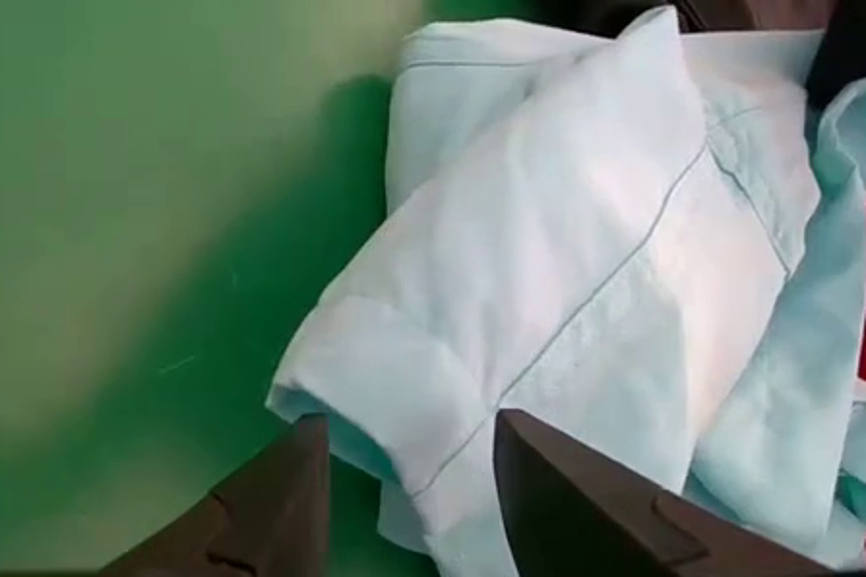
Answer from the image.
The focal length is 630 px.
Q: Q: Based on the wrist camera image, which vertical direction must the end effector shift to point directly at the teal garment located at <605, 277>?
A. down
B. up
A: B
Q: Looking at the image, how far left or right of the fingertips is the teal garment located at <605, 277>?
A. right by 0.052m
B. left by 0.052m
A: A
